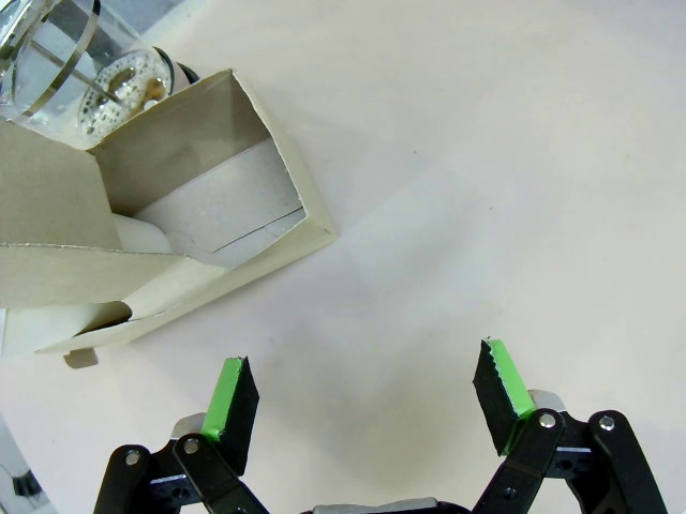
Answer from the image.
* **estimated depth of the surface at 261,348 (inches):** 9.4
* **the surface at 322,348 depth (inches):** 9.2
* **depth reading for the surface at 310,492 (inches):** 9.0
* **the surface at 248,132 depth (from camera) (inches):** 9.0
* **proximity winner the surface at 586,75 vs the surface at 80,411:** surface at 586,75
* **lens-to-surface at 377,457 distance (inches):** 8.9
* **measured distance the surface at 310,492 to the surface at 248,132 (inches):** 9.4
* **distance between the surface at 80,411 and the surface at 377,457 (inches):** 9.6
